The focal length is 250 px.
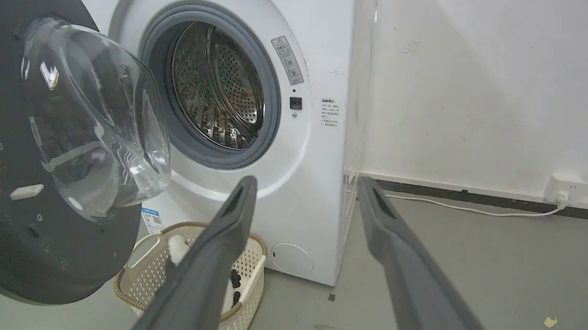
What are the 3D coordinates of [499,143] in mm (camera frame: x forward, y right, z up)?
(815, 687, 73)

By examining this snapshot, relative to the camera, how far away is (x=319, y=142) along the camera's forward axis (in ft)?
1.492

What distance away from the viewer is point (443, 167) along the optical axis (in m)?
0.905

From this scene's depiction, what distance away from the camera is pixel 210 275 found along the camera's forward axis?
0.067 metres

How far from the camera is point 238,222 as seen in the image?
0.274ft

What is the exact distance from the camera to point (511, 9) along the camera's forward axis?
662 millimetres

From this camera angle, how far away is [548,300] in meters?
0.579

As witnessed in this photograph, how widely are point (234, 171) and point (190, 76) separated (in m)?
0.287

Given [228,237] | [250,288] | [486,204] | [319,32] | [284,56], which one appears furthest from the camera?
[486,204]

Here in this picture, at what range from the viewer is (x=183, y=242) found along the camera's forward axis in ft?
2.046

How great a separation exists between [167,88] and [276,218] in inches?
15.80

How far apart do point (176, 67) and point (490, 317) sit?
0.958m

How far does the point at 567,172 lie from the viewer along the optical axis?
2.560ft

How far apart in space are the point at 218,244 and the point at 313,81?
1.232 ft

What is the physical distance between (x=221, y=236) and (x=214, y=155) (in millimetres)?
560

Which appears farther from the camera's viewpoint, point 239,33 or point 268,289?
point 268,289

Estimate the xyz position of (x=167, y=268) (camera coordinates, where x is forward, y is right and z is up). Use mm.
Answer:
(630, -318, -262)

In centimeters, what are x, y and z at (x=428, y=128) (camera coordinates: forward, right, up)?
(86.9, 46.7, 12.6)

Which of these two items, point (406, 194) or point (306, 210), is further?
point (406, 194)

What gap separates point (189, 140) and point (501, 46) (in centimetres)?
91.6

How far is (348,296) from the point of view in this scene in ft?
2.064

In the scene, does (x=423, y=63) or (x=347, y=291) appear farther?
(x=423, y=63)

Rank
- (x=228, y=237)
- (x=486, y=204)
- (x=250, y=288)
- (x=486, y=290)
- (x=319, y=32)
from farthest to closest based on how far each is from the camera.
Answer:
1. (x=486, y=204)
2. (x=486, y=290)
3. (x=250, y=288)
4. (x=319, y=32)
5. (x=228, y=237)
